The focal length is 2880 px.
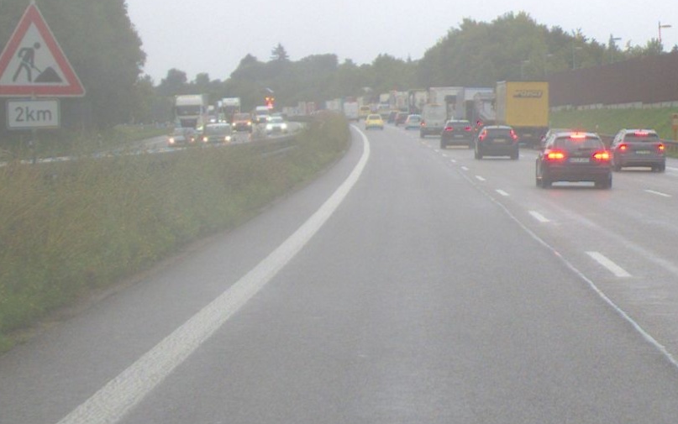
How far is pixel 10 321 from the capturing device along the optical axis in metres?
20.8

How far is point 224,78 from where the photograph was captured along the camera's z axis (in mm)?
32281

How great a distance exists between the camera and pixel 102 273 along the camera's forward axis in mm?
26013

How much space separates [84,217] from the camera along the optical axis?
28.6 meters

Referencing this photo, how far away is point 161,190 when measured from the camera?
3492 cm

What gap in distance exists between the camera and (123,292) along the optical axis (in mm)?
26902

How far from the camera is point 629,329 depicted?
21740 mm
